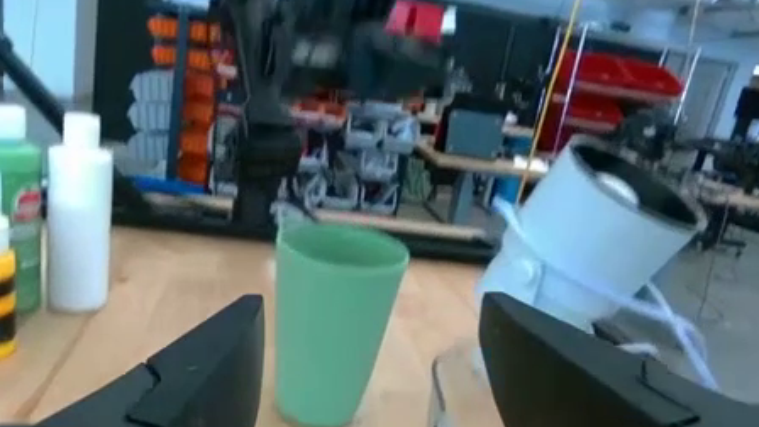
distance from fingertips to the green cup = 21.4 cm
